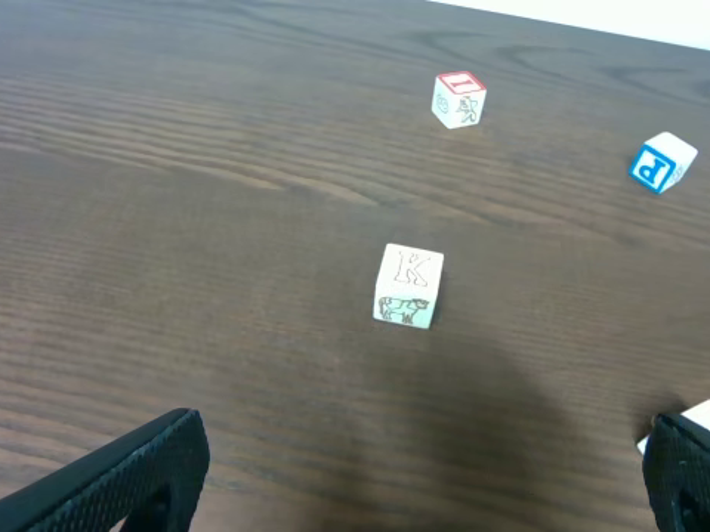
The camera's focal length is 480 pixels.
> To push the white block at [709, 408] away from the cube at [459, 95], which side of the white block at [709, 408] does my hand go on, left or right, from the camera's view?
Left.
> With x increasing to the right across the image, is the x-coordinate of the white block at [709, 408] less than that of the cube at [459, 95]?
No.
